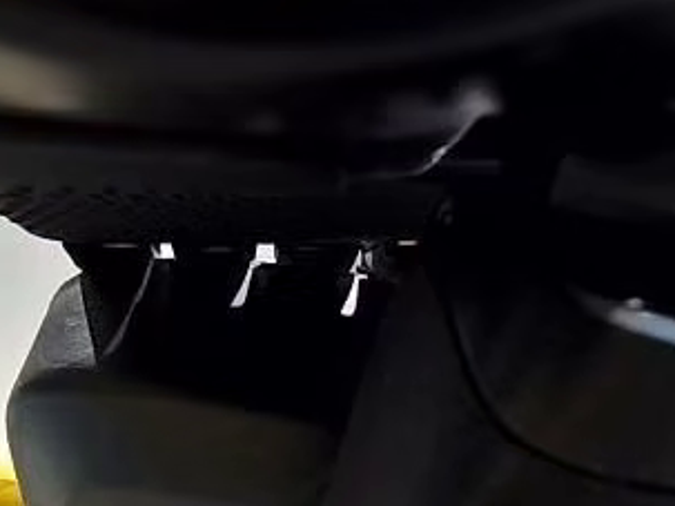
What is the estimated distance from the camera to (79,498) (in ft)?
0.328

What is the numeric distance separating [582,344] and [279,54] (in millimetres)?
38

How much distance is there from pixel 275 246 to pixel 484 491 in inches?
1.52

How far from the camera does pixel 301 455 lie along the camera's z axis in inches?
3.43

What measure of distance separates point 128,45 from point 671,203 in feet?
0.169

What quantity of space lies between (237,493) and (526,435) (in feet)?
0.145

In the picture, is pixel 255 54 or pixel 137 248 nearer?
pixel 255 54

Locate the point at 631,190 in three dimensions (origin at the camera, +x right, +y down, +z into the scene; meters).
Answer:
(0.026, -0.005, 0.066)

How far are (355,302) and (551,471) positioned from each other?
0.114 feet

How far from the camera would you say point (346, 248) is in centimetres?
8.6

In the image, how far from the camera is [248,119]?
0.067 metres

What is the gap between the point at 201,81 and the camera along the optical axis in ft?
0.213

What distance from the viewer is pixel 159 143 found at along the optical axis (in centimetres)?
6.7

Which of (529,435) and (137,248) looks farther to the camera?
(137,248)

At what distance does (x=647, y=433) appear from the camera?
0.216ft

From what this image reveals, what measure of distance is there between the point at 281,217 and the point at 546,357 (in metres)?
0.032

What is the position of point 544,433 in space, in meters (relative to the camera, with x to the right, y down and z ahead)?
(0.020, 0.017, 0.065)

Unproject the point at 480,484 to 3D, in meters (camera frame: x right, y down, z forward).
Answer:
(0.015, 0.024, 0.068)

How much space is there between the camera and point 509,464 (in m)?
0.067

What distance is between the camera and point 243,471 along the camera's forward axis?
90mm

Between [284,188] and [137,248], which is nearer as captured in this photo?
[284,188]
